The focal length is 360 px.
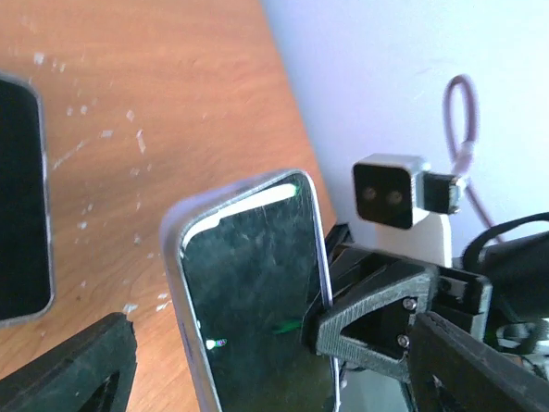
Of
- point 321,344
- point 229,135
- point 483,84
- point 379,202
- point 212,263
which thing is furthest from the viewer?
point 483,84

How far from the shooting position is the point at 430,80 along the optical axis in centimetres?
62.7

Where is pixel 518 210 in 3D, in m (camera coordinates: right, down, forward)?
(0.431, 0.008, 0.642)

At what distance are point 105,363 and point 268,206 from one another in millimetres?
80

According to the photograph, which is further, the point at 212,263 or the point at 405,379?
the point at 405,379

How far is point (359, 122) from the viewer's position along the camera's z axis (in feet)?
2.278

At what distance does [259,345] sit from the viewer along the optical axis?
0.479ft

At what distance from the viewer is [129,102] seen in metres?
0.320

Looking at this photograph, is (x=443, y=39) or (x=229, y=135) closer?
(x=229, y=135)

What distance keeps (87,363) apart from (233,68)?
489mm

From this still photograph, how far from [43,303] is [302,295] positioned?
0.160 metres

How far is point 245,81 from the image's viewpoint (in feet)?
1.732

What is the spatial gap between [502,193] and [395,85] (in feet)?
0.876

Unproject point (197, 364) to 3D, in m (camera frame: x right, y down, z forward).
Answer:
(-0.027, 0.056, 0.128)

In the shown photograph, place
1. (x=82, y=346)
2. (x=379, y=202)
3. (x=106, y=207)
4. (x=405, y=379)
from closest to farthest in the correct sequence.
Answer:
(x=82, y=346) < (x=405, y=379) < (x=379, y=202) < (x=106, y=207)

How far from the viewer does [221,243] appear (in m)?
0.128

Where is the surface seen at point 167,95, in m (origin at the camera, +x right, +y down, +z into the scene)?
(-0.110, -0.113, 0.367)

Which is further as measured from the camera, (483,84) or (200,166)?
(483,84)

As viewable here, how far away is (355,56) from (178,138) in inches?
17.09

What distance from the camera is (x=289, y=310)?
0.513 feet

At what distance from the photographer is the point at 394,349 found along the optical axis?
20.0cm

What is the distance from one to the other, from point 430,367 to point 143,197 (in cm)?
27.5

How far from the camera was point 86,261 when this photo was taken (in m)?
0.251
